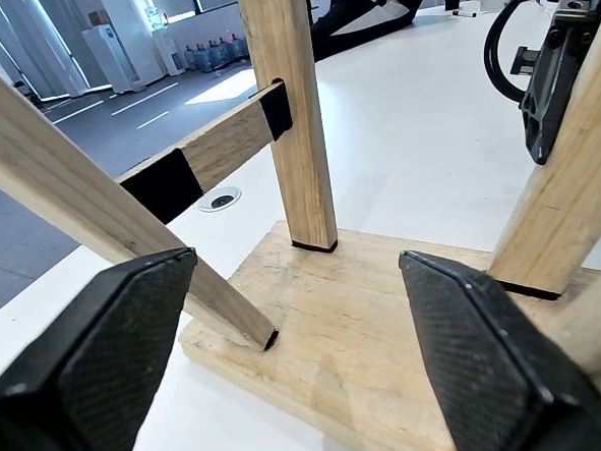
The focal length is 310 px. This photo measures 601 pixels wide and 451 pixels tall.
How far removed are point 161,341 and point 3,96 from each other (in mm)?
79

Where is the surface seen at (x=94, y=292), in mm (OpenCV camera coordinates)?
(-42, 14, 63)

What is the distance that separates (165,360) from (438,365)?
0.228 feet

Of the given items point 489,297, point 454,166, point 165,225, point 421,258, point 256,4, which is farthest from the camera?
point 454,166

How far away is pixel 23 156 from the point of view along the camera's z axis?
0.291ft

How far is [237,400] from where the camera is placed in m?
0.187

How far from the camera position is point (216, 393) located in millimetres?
194

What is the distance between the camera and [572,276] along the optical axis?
0.553ft

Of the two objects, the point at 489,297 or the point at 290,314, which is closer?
the point at 489,297

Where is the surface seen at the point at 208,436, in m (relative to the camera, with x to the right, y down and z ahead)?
(-0.053, 0.123, 0.174)

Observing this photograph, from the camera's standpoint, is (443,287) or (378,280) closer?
(443,287)

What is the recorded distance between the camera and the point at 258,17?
17.1cm

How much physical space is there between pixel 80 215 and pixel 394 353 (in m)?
0.157

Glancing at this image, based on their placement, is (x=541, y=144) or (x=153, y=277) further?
(x=541, y=144)

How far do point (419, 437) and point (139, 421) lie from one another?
0.400 feet

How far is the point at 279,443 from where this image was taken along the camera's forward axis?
163mm

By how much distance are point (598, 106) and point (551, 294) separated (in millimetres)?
108

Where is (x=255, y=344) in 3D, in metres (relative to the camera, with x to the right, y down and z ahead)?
(-0.026, 0.070, 0.177)

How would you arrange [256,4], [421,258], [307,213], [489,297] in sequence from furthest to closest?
1. [307,213]
2. [256,4]
3. [421,258]
4. [489,297]

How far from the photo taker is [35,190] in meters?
0.093

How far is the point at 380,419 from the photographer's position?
0.465 ft

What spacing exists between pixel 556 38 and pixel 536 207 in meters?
0.080

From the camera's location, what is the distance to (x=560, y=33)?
0.482 feet
